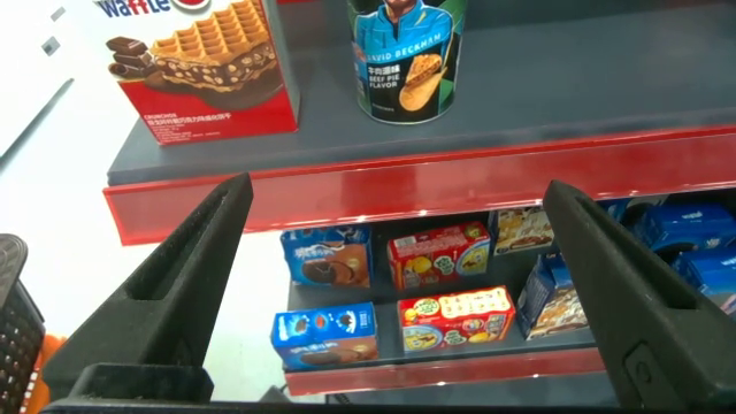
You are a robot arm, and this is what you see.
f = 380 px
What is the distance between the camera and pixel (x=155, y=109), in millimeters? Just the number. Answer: 228
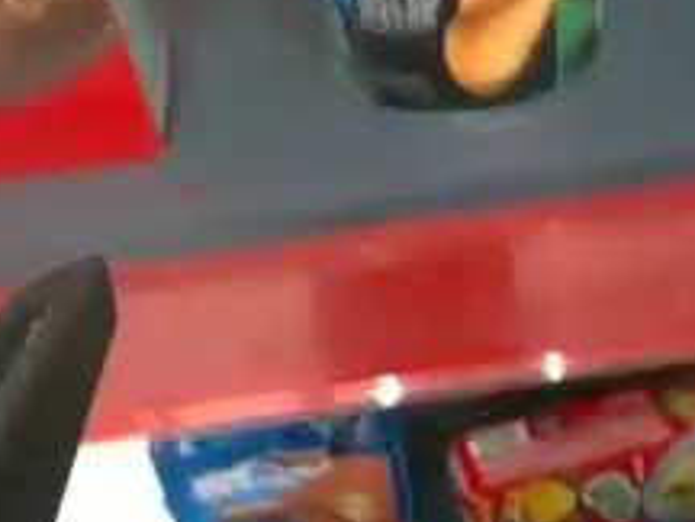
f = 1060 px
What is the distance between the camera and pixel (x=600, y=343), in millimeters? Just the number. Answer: 240
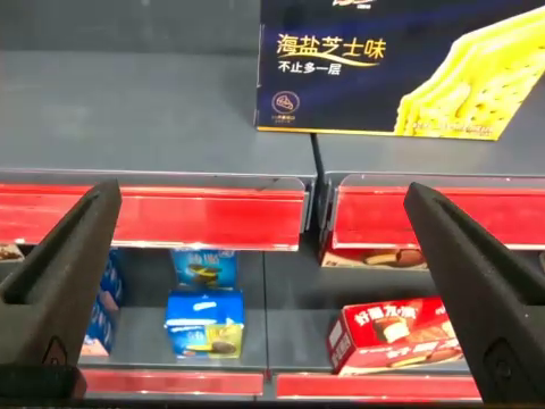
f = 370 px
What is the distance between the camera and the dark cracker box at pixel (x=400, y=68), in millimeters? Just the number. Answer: 213
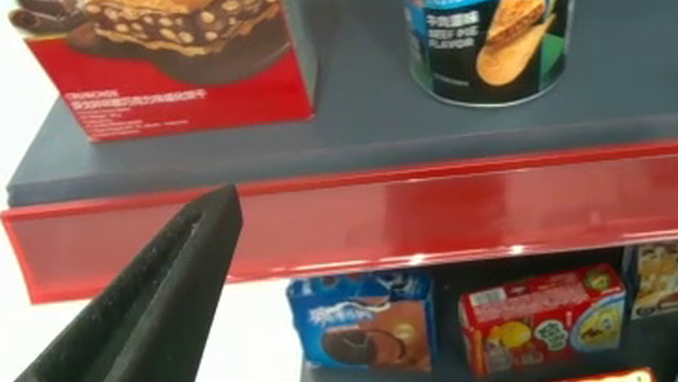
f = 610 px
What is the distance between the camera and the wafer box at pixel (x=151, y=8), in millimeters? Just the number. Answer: 228
